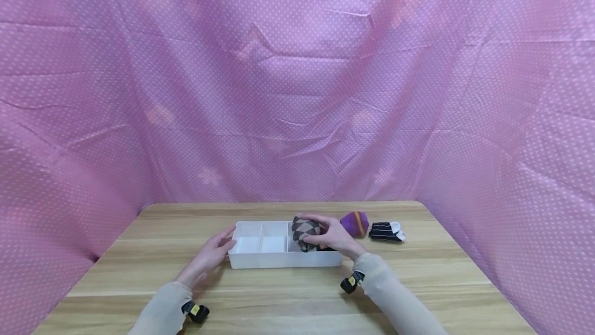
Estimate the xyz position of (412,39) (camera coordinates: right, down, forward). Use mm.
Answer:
(287, -366, 576)

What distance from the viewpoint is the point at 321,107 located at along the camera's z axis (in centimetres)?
64.8

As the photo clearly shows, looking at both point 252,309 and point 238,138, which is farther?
point 238,138

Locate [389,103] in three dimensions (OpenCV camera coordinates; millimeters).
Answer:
(257, -208, 656)

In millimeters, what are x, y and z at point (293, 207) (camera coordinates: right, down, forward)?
(-28, 160, 822)

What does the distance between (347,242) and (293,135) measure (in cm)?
37.2

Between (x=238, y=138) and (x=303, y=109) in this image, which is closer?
(x=303, y=109)

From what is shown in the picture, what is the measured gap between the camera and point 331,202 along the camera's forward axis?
846mm

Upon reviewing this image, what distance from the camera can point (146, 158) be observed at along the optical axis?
0.711 m

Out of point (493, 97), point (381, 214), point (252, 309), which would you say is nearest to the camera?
point (252, 309)

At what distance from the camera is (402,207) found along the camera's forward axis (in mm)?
822

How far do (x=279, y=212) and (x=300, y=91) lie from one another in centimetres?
44.6

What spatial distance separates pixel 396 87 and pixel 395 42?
0.409 ft

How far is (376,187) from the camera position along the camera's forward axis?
0.830m

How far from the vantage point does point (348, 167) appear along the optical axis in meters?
0.770

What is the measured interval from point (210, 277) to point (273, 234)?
0.192 metres

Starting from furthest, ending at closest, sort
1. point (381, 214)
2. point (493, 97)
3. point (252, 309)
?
point (381, 214)
point (493, 97)
point (252, 309)

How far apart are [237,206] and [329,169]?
37.0 centimetres

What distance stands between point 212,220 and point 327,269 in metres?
0.405

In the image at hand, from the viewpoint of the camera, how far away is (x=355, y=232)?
0.665 metres

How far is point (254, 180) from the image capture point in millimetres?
785

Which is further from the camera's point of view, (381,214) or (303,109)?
(381,214)

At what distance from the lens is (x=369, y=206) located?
33.03 inches
